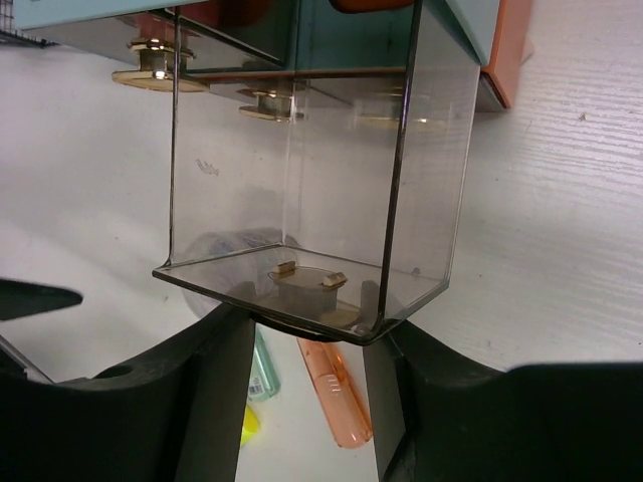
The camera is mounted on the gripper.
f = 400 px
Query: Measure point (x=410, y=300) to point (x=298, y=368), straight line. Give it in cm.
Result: 18.4 cm
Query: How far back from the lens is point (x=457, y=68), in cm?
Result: 10.8 cm
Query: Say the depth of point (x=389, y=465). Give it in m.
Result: 0.095 m
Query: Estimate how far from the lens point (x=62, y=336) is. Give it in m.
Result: 0.453 m
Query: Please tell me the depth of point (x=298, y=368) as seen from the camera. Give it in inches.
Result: 11.0 in
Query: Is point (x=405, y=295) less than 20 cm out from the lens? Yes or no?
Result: yes
